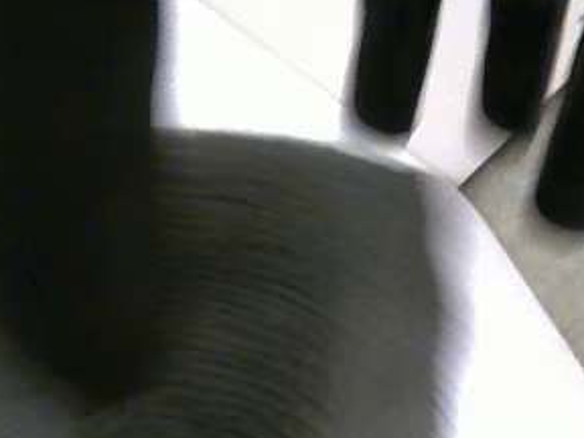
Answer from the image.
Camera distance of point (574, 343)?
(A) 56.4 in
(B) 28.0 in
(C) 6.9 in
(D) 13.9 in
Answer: B
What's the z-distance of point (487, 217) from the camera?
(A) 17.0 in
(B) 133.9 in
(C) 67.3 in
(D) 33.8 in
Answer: D
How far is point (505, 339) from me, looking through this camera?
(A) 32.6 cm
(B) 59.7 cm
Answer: B
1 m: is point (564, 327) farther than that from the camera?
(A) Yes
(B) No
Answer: B
